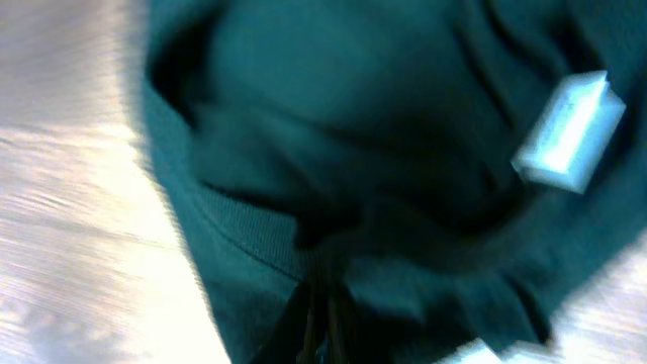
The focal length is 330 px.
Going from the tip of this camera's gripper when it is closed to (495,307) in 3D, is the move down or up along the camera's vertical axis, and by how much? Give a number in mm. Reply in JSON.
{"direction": "down", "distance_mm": 25}

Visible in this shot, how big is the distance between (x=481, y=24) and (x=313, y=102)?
0.277 feet

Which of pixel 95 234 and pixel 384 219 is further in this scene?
pixel 95 234

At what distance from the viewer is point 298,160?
0.591 ft

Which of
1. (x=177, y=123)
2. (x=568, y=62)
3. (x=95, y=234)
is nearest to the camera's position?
(x=568, y=62)

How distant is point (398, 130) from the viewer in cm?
16.3

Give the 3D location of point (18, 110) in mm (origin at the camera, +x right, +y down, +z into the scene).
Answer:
(-222, -51, 239)

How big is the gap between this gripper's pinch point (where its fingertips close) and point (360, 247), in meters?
0.081

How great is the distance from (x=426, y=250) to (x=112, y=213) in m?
0.211

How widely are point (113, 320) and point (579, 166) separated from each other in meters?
0.316

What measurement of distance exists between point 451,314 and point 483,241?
4.1 cm

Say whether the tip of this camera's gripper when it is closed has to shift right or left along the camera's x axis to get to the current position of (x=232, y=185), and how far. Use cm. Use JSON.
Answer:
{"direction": "left", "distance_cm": 5.2}

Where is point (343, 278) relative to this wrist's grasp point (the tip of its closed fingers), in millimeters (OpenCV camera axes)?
(12, 17, 80)

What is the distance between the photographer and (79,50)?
0.210 m

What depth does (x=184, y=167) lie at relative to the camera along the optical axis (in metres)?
0.202

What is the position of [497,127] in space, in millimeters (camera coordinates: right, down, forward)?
(81, -24, 148)

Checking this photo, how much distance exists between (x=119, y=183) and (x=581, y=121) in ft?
0.858

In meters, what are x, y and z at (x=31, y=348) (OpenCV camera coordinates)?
(-0.264, 0.153, 0.298)

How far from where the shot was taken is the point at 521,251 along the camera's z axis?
144mm

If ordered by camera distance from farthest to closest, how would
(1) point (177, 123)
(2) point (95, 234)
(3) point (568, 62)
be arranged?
1. (2) point (95, 234)
2. (1) point (177, 123)
3. (3) point (568, 62)

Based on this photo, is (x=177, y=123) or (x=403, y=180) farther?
(x=177, y=123)

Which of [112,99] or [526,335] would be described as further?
[112,99]

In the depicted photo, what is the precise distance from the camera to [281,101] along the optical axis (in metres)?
0.177

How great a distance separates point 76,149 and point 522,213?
277 millimetres

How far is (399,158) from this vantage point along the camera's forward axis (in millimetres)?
164

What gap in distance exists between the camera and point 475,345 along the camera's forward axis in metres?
0.164

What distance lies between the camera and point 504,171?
149 millimetres
